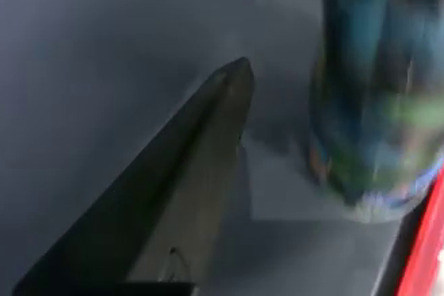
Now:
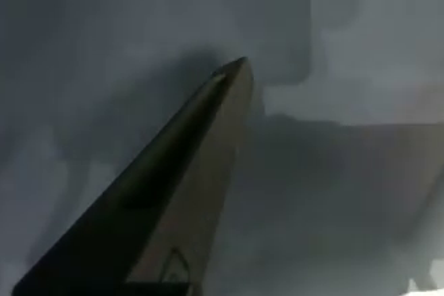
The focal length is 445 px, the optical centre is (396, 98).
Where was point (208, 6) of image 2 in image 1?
hidden
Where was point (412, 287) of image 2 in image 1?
out of view
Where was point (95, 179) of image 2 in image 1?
out of view
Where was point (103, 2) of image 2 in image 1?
out of view
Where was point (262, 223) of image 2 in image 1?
out of view
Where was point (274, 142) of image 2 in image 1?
out of view
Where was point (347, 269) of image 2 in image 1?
out of view
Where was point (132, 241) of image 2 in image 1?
on the gripper
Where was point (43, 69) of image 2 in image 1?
out of view
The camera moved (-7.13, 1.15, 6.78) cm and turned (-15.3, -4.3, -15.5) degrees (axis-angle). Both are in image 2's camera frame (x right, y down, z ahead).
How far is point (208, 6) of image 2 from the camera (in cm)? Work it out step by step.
Same point in image 1: hidden, so can't triangulate
Estimated depth ≈ 14.8 cm
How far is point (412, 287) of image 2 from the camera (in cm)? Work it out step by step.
Same point in image 1: out of view, so can't triangulate
Estimated depth ≈ 14.1 cm
